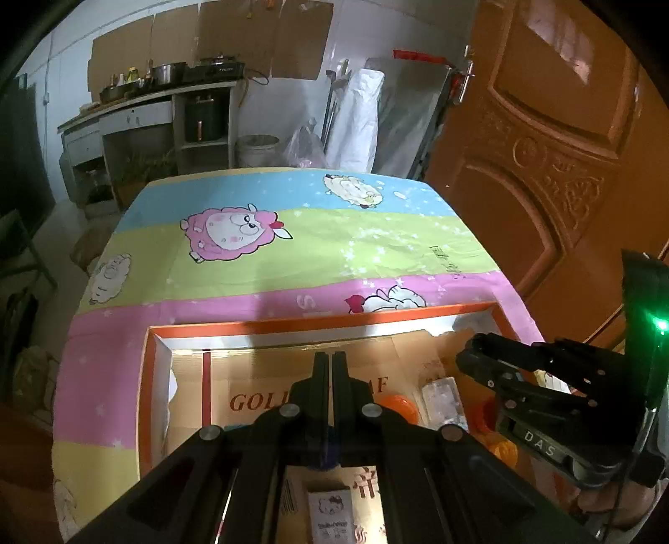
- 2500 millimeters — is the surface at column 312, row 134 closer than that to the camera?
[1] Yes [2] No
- [1]
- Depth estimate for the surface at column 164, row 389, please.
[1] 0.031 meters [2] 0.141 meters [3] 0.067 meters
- [2]
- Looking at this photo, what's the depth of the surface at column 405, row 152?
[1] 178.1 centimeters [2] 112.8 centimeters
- [2]
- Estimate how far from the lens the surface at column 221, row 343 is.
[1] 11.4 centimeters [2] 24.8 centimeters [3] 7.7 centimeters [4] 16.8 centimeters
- [4]
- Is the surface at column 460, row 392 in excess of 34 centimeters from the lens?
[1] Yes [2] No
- [2]
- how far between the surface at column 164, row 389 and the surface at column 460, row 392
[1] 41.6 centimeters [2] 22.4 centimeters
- [2]
